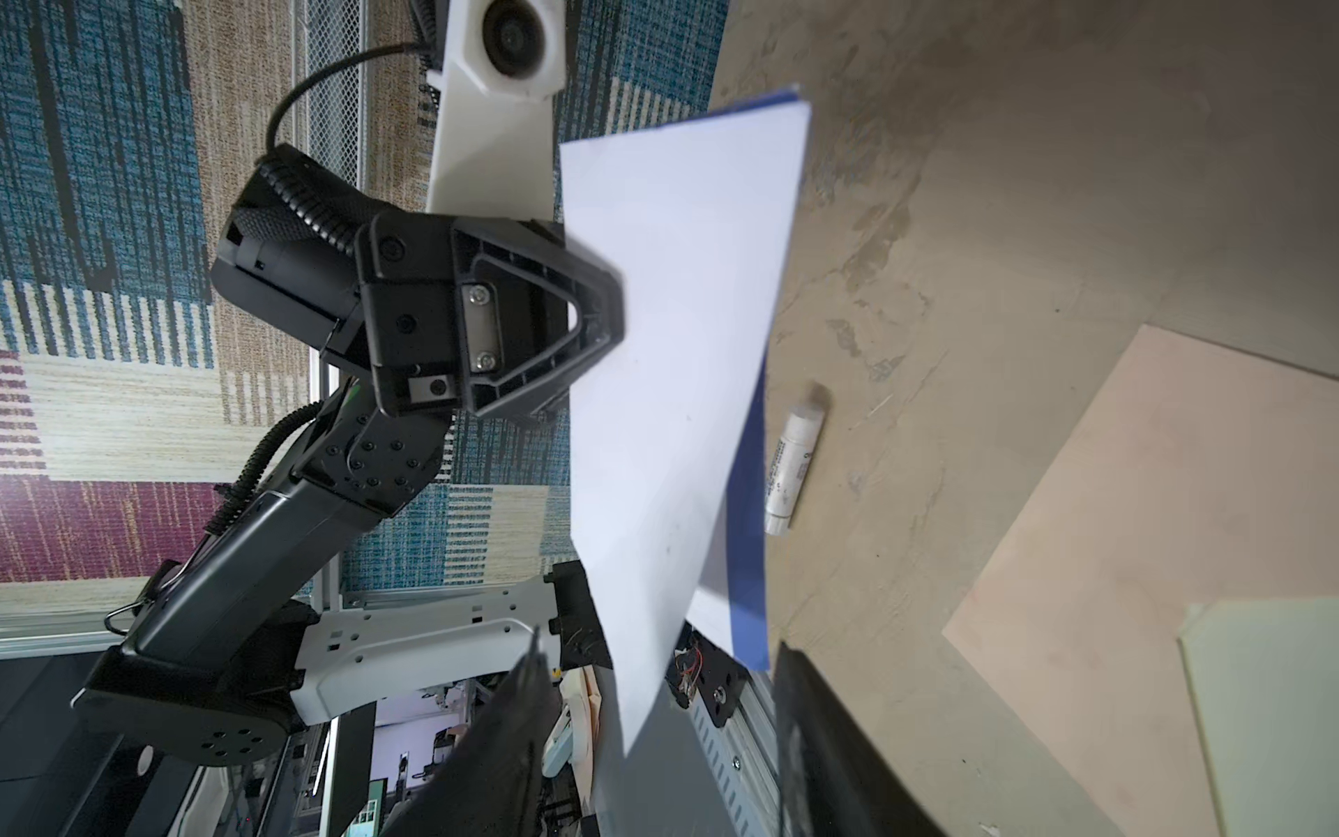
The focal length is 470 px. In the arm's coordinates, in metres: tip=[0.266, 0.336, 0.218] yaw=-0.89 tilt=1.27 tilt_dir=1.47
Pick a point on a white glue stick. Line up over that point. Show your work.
White glue stick: at (797, 440)
Where the gripper would land: (1156, 618)
Error right in the image ~ -0.162 m
Error up in the image ~ 0.094 m
Image right, in the arm's axes = (cos(yaw), sin(yaw)) = (cos(-0.89), sin(-0.89)) = (0.629, -0.777)
Image up, in the arm's axes = (-sin(yaw), cos(yaw)) = (0.777, 0.629)
Move = error right * image right + error up * image up = -0.162 * (0.629, -0.777) + 0.094 * (0.777, 0.629) = (-0.029, 0.185) m
Target = tip + move = (0.266, 0.336) + (-0.029, 0.185) = (0.237, 0.521) m
Distance to move = sqrt((-0.029)**2 + 0.185**2) = 0.187 m
Lined up before the move (within 0.02 m)? 0.187 >= 0.02, so no
